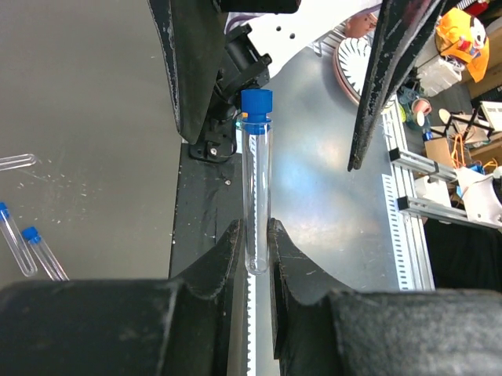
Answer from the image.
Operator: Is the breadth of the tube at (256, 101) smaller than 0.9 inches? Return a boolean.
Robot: true
